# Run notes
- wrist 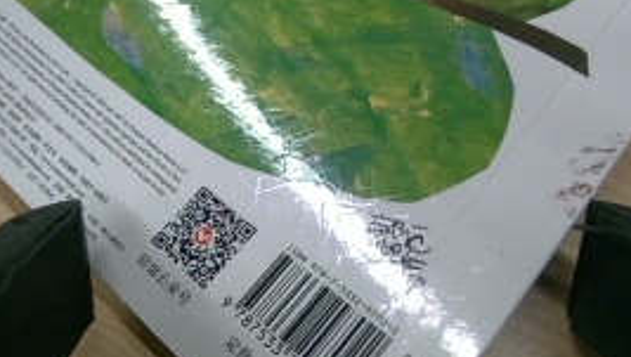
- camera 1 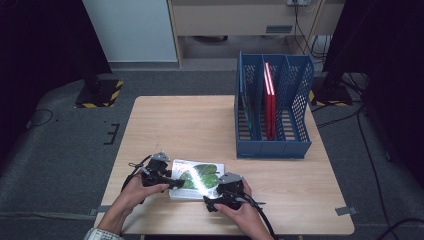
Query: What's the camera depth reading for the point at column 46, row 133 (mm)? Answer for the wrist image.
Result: 104
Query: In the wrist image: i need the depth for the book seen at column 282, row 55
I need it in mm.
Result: 109
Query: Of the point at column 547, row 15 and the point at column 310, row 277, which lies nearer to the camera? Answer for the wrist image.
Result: point at column 310, row 277
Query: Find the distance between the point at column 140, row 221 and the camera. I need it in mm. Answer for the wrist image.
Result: 94
